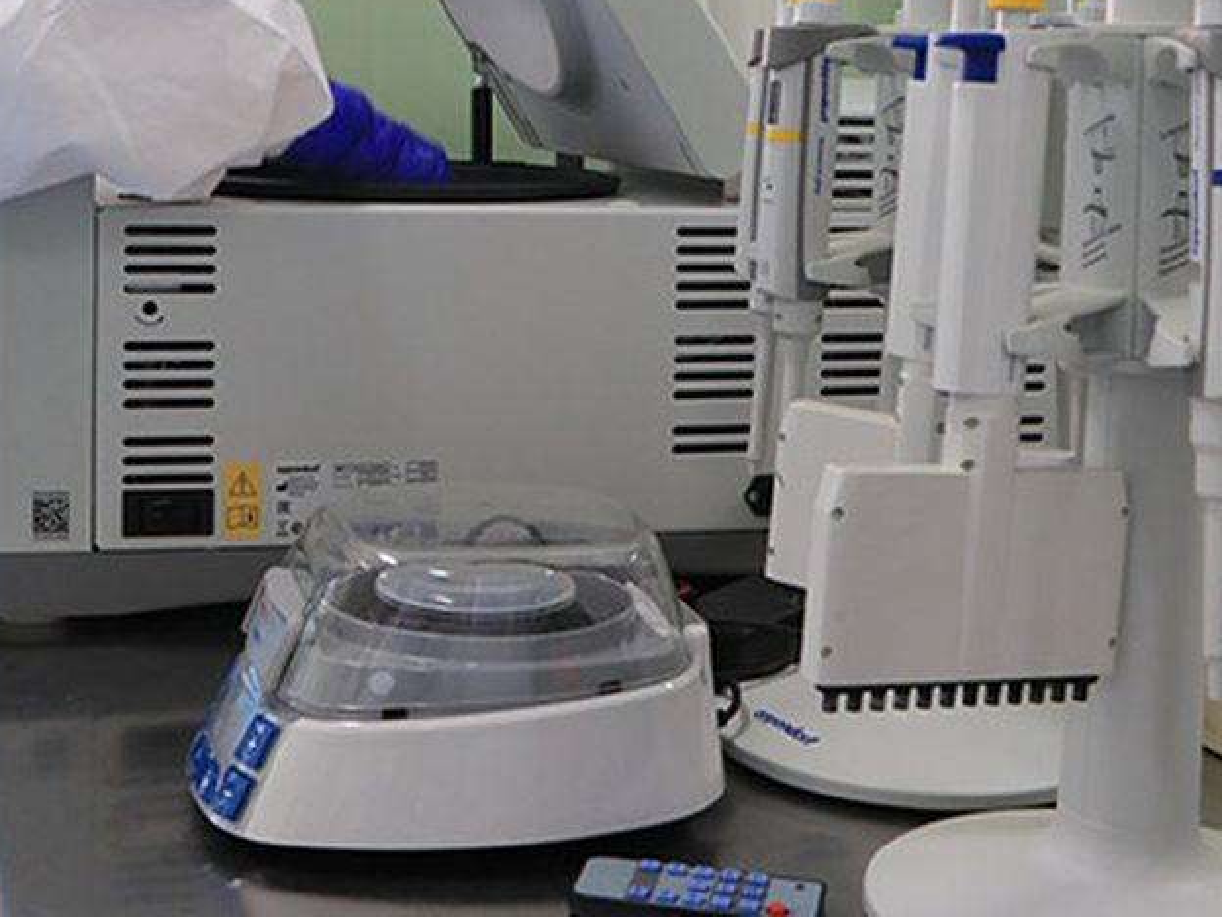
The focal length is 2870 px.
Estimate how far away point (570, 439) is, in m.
1.76
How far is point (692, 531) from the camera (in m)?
1.78
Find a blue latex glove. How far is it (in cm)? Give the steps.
Location: (365, 144)
Edges: (288, 144), (445, 161)
Apparent size = sqrt((445 - 288)**2 + (161 - 144)**2) = 158 px
Real size ~ 10.3 cm
Depth = focal length * real size / apparent size = 2870 * 10.3 / 158 = 187.1 cm
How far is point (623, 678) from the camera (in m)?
1.44
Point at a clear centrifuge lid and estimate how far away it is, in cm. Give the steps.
Location: (474, 602)
Edges: (304, 618), (670, 594)
Apparent size = sqrt((670 - 304)**2 + (618 - 594)**2) = 367 px
Real size ~ 18.8 cm
Depth = focal length * real size / apparent size = 2870 * 18.8 / 367 = 147.0 cm
